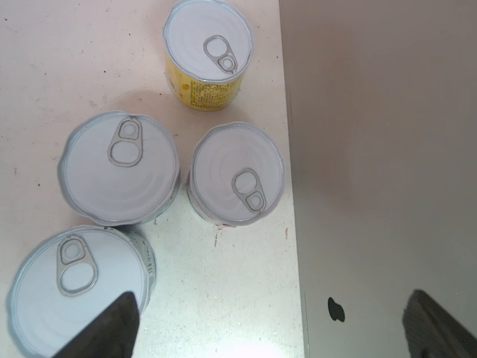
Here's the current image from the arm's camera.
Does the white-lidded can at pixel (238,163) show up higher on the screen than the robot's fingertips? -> Yes.
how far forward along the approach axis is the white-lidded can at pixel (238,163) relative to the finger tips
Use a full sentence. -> Along the tool axis, the white-lidded can at pixel (238,163) sits beyond the tool tip by 13.0 centimeters.
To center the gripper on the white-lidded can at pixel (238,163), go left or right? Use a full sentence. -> Relative to the end effector, the white-lidded can at pixel (238,163) falls on the left.
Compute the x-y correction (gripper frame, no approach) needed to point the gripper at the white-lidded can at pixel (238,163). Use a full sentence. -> Aligning the claw with the white-lidded can at pixel (238,163) in gripper coordinates takes 2.3 centimeters to the left and 2.1 centimeters down.
